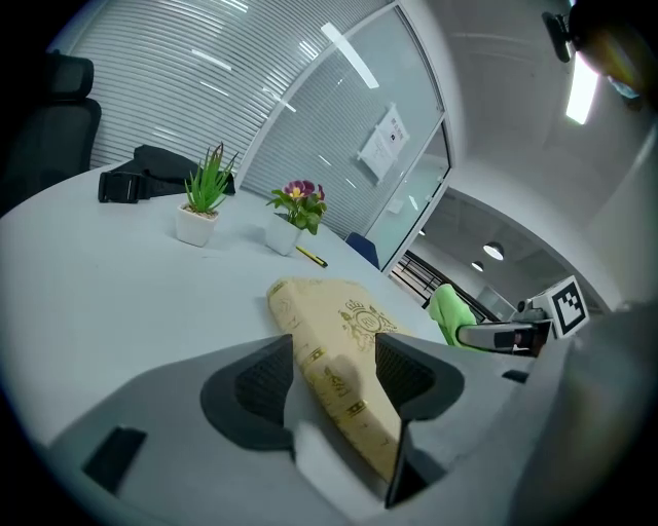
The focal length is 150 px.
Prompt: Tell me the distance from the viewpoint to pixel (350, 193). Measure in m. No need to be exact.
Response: Somewhere near 1.02 metres.

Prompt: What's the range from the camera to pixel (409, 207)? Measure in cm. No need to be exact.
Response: The camera is 175 centimetres from pixel (409, 207).

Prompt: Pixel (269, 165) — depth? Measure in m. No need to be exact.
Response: Pixel (269, 165) sits about 0.65 metres away.

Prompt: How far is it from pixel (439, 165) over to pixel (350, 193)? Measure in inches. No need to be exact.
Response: My estimate is 64 inches.

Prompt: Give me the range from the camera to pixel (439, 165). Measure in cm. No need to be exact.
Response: 161 centimetres from the camera.

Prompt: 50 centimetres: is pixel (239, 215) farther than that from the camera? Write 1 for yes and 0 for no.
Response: 0

